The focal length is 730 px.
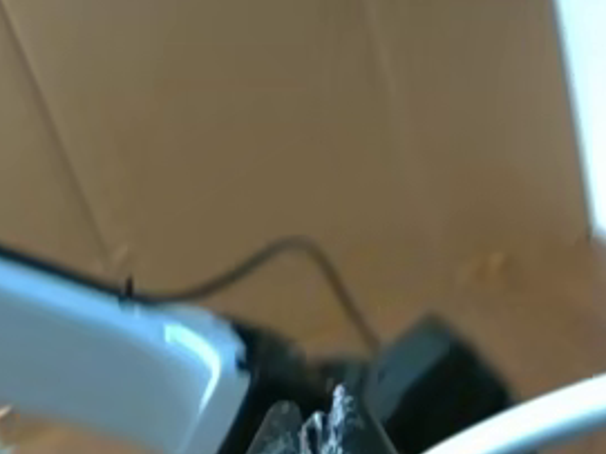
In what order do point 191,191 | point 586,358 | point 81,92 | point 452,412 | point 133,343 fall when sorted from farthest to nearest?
1. point 191,191
2. point 81,92
3. point 586,358
4. point 452,412
5. point 133,343

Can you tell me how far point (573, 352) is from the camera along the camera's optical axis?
746mm

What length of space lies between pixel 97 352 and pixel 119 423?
34 millimetres

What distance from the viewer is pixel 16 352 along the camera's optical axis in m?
0.269

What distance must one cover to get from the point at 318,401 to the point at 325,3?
1.950 ft

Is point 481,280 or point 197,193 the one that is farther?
point 481,280

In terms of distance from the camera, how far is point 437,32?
851mm

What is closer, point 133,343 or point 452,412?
point 133,343

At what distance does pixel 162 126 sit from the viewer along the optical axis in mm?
826

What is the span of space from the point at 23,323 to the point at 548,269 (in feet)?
2.484

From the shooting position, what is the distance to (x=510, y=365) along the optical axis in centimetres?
75.7

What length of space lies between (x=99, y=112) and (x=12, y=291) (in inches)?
22.85

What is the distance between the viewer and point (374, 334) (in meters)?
0.888

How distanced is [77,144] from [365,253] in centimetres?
37.4

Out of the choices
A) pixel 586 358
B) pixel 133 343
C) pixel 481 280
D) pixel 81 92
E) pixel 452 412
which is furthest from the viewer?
pixel 481 280

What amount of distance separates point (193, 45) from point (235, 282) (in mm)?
291

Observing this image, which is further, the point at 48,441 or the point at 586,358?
the point at 48,441

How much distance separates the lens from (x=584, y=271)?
0.877m

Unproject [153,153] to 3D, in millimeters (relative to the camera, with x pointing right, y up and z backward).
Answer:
(-172, 85, -834)

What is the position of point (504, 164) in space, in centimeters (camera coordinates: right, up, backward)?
(25.5, 8.0, -91.9)

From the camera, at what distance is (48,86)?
0.790m

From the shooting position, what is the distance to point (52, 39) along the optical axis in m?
0.776

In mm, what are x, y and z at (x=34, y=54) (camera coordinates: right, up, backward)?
(-291, 187, -778)
